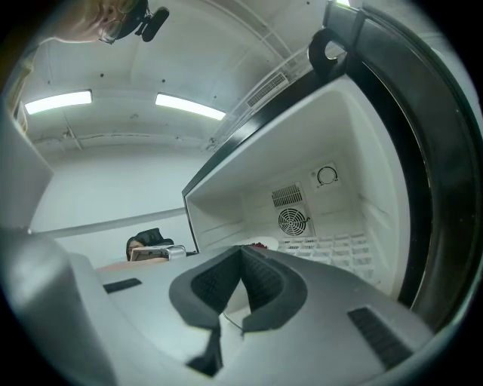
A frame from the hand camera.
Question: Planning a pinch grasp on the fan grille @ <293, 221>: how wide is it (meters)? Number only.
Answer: 0.078

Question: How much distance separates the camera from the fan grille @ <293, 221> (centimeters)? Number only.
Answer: 27.7

